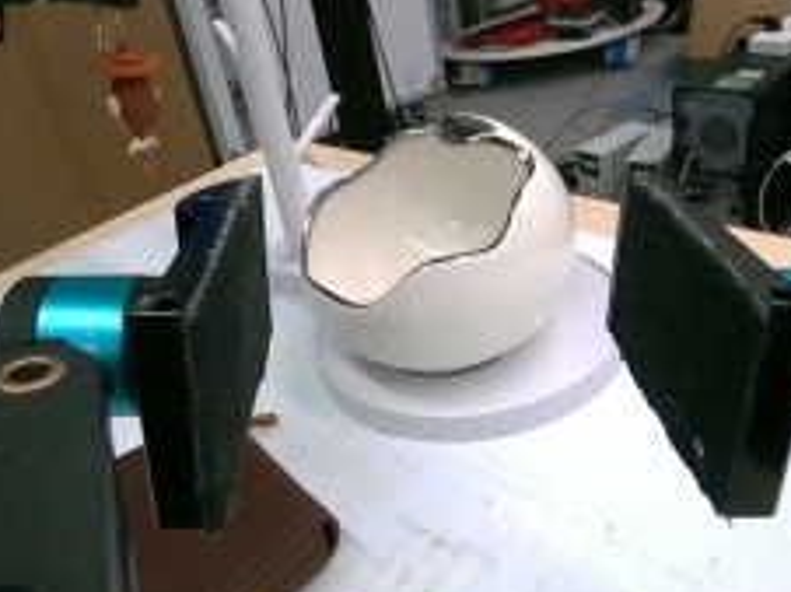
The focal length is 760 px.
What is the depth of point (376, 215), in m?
0.412
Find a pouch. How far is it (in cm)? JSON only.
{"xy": [218, 583], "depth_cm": 27.3}
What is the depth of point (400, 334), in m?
0.336
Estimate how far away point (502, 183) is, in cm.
37.4
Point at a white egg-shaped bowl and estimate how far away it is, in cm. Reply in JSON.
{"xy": [439, 232], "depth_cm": 41.8}
